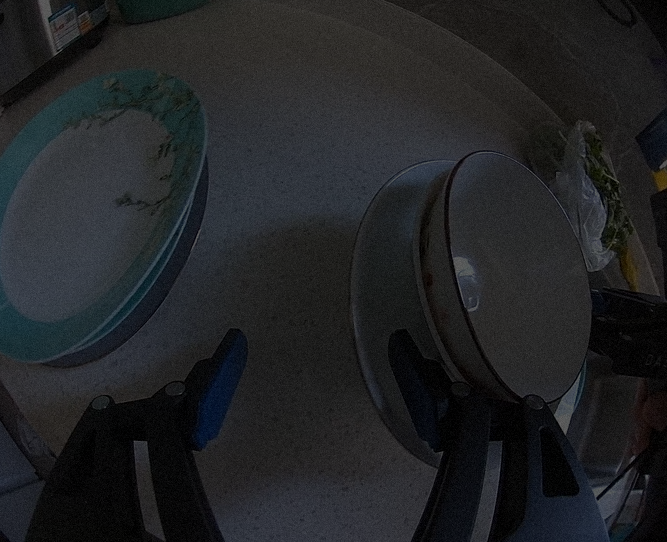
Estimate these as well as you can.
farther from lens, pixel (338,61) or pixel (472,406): pixel (338,61)
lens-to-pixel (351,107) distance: 21.7 cm
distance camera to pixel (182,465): 4.8 cm
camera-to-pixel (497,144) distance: 28.1 cm
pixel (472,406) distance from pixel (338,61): 33.3 cm
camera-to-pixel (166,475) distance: 4.4 cm
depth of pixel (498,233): 13.4 cm
